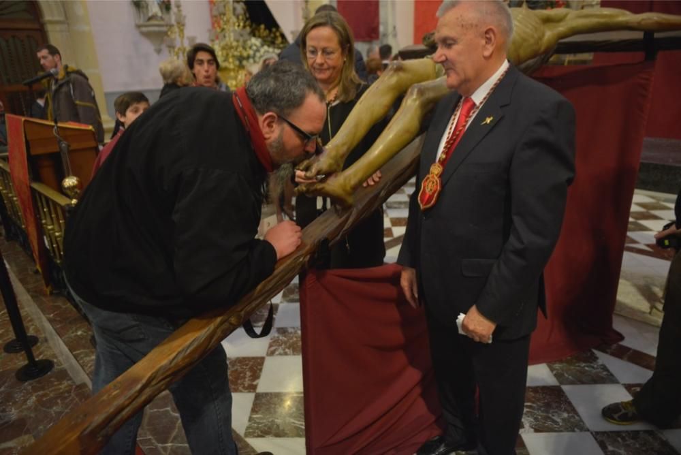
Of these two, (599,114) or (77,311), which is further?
(77,311)

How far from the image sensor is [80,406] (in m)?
1.04

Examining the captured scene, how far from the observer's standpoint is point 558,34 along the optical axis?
6.07 ft

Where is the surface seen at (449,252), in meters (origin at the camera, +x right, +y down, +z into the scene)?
(0.34, 0.08, 1.41)

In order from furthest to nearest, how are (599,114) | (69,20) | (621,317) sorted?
(69,20) → (621,317) → (599,114)

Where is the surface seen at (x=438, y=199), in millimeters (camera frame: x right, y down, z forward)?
(305, -85, 1394)

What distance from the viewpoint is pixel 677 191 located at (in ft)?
7.65

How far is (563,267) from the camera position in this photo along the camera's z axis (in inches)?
95.9

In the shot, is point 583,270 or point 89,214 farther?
point 583,270

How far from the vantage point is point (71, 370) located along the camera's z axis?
2.46 m

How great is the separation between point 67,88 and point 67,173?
2.27 m

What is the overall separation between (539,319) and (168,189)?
2.14m

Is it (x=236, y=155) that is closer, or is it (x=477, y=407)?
(x=236, y=155)

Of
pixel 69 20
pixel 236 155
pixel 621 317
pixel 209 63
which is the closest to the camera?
pixel 236 155

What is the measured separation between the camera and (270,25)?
8.90 m

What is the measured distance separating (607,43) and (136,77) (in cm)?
864

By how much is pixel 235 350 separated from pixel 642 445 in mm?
2044

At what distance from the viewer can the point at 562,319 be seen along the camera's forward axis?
250 cm

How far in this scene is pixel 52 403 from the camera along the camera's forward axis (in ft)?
7.14

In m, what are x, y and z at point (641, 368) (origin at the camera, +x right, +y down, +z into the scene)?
(1.58, 0.74, 2.36)

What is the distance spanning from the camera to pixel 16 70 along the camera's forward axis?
7.48 meters

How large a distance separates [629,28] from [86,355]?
10.3 ft

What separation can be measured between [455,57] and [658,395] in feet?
5.50
